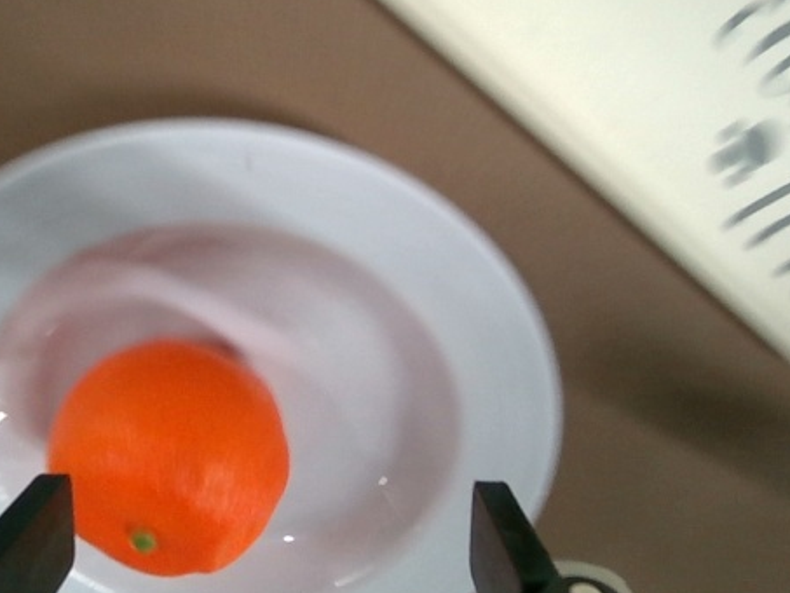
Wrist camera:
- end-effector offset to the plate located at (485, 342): Right: 6.3 cm, then up: 3.3 cm, then forward: 4.9 cm.
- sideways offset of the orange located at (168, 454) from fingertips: Left: 3.0 cm.
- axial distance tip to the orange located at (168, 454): 2.0 cm.
